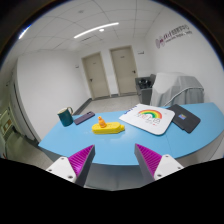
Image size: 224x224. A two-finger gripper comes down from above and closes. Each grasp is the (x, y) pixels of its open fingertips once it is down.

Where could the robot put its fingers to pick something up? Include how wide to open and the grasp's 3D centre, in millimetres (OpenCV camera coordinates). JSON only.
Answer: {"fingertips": [[96, 122], [106, 121]], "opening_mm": 50, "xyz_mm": [-52, 52, 429]}

